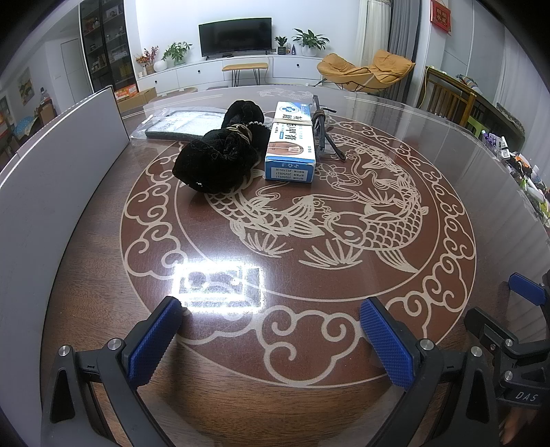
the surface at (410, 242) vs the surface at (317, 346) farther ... the surface at (410, 242)
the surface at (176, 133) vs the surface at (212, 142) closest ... the surface at (212, 142)
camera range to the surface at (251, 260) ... 13.1cm
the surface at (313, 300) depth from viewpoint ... 11.5cm
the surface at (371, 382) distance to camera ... 8.5cm
